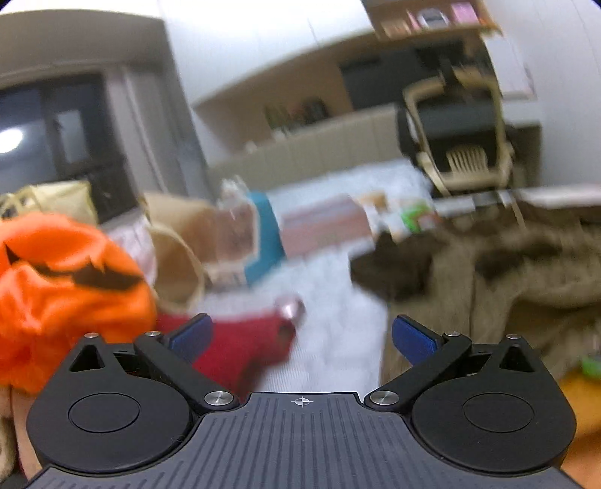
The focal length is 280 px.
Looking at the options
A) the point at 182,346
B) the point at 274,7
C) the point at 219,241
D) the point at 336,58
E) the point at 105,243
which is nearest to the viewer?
the point at 182,346

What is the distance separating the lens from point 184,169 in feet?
8.253

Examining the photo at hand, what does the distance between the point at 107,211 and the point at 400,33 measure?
110.38 inches

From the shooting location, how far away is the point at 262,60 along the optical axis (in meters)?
1.589

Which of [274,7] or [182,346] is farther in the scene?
[274,7]

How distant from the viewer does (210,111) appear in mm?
2077

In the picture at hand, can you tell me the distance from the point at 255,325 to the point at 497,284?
30.7 cm

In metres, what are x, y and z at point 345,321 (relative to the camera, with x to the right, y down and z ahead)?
(0.057, 0.096, 0.361)

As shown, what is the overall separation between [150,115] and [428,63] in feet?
8.370

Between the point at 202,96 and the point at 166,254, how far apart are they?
181.5 cm

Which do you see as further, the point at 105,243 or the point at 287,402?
the point at 105,243

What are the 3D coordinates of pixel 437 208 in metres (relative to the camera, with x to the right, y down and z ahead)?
(0.308, -0.090, 0.582)

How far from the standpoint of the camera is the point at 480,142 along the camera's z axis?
1.050m

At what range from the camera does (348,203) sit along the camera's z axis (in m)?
0.708

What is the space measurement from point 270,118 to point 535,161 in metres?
1.986

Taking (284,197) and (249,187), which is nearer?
(284,197)

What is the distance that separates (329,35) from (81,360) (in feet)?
6.269

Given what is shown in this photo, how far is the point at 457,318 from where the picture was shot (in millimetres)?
255

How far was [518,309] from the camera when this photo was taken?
0.756 feet

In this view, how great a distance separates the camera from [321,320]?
0.378 m

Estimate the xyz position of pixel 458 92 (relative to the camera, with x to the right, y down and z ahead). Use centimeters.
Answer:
(68.0, -67.5, 94.1)

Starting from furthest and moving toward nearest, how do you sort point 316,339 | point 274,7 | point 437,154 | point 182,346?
point 274,7, point 437,154, point 316,339, point 182,346

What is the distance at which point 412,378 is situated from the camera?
0.225 feet
